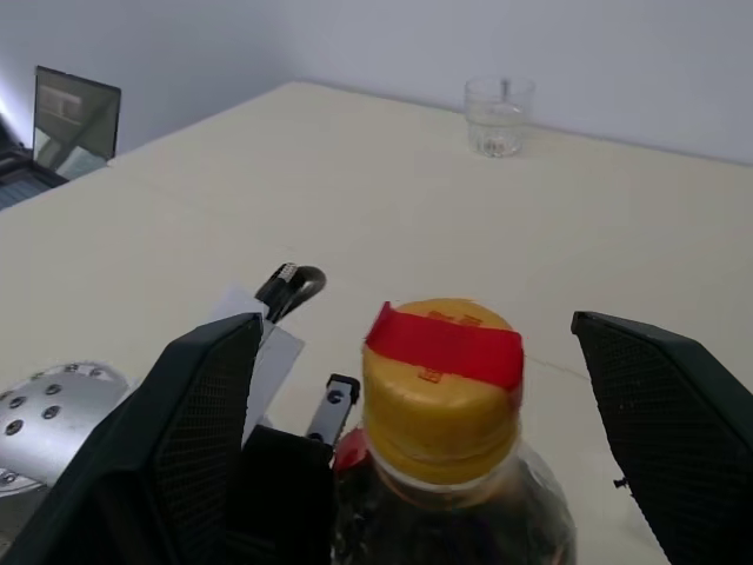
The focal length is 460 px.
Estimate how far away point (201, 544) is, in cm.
6.9
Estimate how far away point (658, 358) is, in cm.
7.5
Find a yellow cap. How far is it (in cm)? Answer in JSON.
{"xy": [442, 429], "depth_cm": 7.6}
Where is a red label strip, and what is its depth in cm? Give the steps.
Position in the image: (479, 353)
Edges: (373, 326), (522, 363)
Span in pixels = √((522 - 373)² + (363 - 326)²) = 154 px
True span ≈ 2.9 cm
Depth = focal length × true span / span in pixels = 460 × 2.9 / 154 = 8.7 cm
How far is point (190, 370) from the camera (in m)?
0.070
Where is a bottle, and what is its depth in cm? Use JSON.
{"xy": [440, 482], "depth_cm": 8.1}
